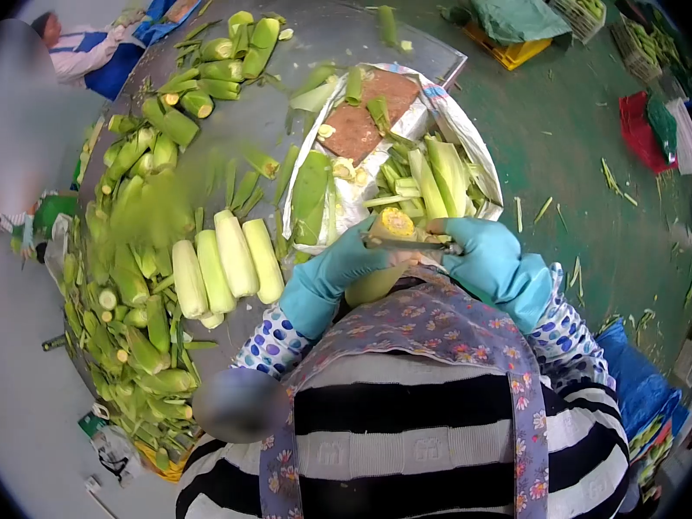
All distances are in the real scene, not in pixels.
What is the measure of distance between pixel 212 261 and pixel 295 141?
331 mm

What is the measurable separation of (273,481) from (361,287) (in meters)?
0.304

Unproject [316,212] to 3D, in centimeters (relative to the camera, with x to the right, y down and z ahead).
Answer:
(-5.8, -9.4, 52.5)

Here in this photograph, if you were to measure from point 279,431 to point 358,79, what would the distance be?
0.587m

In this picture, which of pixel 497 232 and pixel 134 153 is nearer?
pixel 497 232

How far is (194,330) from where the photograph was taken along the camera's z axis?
0.680 meters

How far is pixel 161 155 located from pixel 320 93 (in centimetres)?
49.5

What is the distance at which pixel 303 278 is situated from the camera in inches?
14.28

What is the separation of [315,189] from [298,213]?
0.185 feet

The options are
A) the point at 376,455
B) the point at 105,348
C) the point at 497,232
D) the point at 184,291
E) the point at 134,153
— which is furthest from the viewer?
the point at 105,348

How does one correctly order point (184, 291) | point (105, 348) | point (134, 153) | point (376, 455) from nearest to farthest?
point (376, 455)
point (184, 291)
point (134, 153)
point (105, 348)

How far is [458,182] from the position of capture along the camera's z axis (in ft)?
1.758

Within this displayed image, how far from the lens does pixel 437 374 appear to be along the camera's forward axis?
16.8cm

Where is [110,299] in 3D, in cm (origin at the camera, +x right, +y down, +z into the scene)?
(-79.4, 13.5, 62.7)

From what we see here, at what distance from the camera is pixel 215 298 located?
0.523 metres

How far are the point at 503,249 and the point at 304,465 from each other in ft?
0.967

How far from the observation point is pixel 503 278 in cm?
27.4

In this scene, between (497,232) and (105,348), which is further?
(105,348)

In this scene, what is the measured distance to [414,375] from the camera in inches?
6.70

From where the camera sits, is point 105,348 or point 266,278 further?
point 105,348

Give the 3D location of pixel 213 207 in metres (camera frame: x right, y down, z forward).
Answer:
(-0.346, -0.136, 0.626)

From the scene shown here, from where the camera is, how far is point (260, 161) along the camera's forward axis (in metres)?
0.571

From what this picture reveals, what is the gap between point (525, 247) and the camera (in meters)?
1.286
